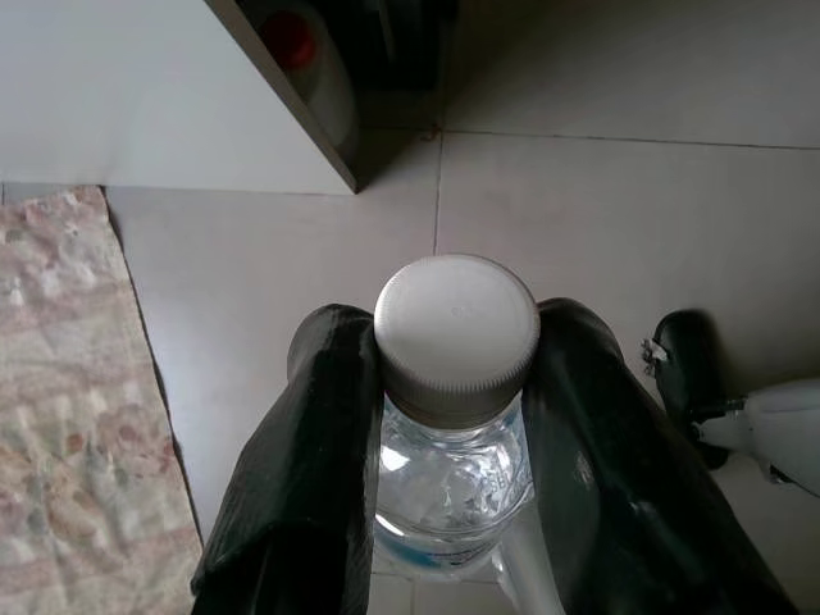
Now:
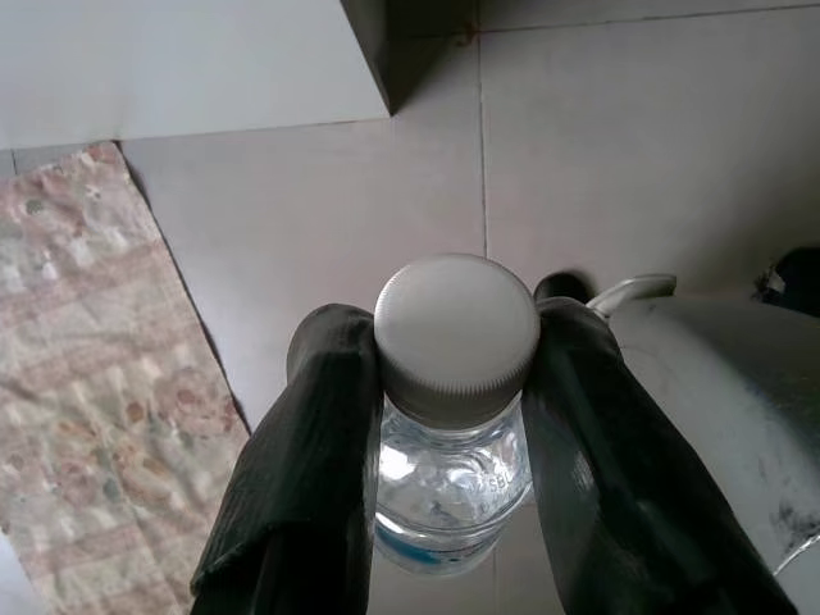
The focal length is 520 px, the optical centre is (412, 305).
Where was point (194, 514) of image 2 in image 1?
[115, 554]
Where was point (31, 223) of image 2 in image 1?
[7, 251]
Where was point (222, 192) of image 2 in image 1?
[192, 244]
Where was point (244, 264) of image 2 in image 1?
[203, 312]
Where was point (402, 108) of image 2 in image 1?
[367, 188]
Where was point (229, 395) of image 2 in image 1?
[170, 436]
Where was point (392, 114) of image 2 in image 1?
[357, 193]
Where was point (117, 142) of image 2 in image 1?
[102, 187]
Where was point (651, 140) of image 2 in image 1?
[588, 243]
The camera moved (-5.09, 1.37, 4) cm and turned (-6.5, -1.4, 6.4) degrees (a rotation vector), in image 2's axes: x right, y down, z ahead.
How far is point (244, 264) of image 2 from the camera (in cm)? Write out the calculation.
In image 1: (203, 312)
Lens distortion: small
Corrected for the turn = (203, 312) rotated by (6.5, 1.4, -6.4) degrees = (216, 276)
Disparity in x = 216 - 244 = -28 px
Pixels from centre = 216 - 412 = -196 px
Depth = (focal length · move right - pixels from centre · move ahead) / disparity = (520 · (-5.09) - (-196) · 4) / (-28) = (-2646.8 - (-784)) / (-28) = -1862.8 / (-28) = 66.5 cm
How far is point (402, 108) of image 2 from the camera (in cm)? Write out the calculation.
In image 1: (367, 188)
Lens distortion: small
Corrected for the turn = (367, 188) rotated by (6.5, 1.4, -6.4) degrees = (362, 130)
Disparity in x = 362 - 402 = -40 px
Pixels from centre = 362 - 412 = -50 px
Depth = (focal length · move right - pixels from centre · move ahead) / disparity = (520 · (-5.09) - (-50) · 4) / (-40) = (-2646.8 - (-200)) / (-40) = -2446.8 / (-40) = 61.2 cm
